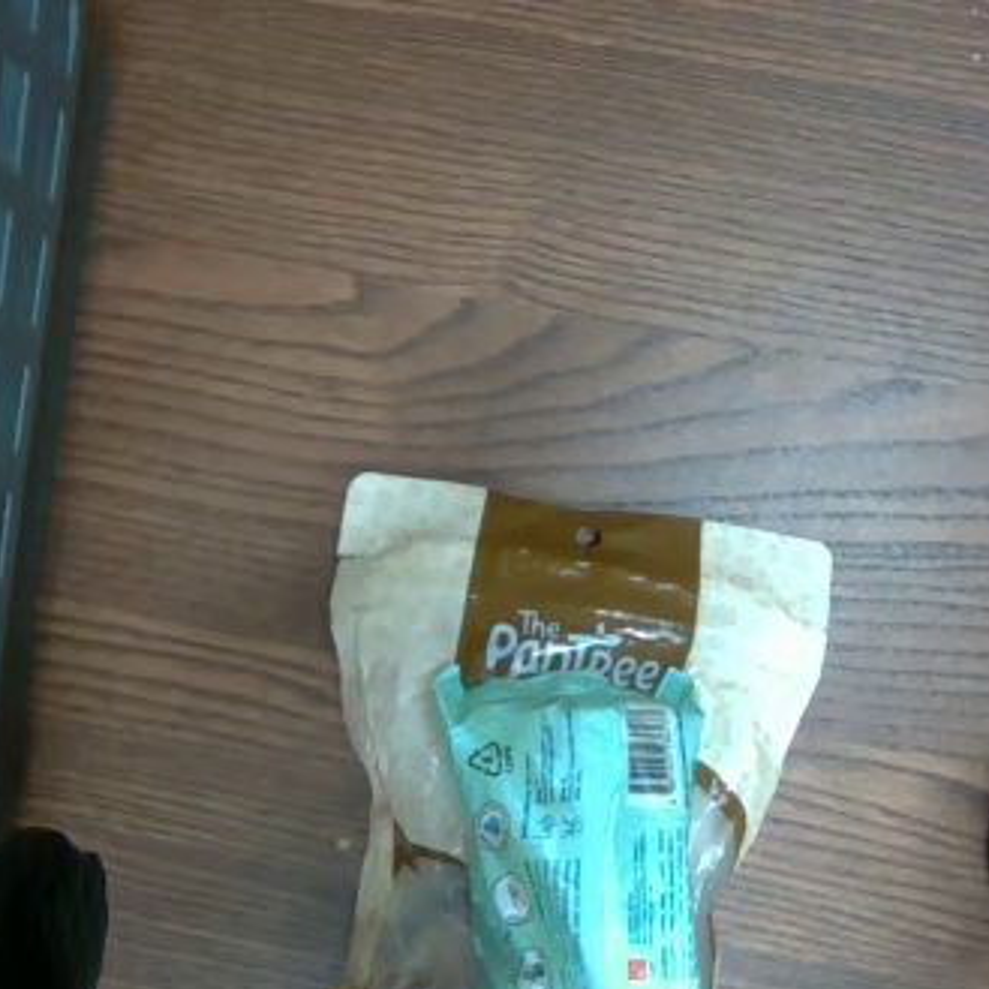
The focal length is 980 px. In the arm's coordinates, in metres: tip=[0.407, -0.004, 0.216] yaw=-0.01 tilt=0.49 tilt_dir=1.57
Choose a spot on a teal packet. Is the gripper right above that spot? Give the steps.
Teal packet: at (572, 750)
Where the gripper would land: (558, 687)
Gap right in the picture ≈ 0.004 m
Gap up in the picture ≈ -0.016 m
Picture right, in the arm's axes = (cos(yaw), sin(yaw)) = (cos(-0.01), sin(-0.01)) = (1.000, -0.010)
Picture up, in the arm's axes = (-sin(yaw), cos(yaw)) = (0.010, 1.000)
Move = gap right * picture right + gap up * picture up = 0.004 * (1.000, -0.010) + (-0.016) * (0.010, 1.000) = (0.004, -0.016) m
Target = tip + move = (0.407, -0.004) + (0.004, -0.016) = (0.411, -0.020) m
Length of the move = sqrt(0.004^2 + (-0.016)^2) = 0.016 m
Lined up (within 0.02 m)? 0.016 < 0.02, so yes
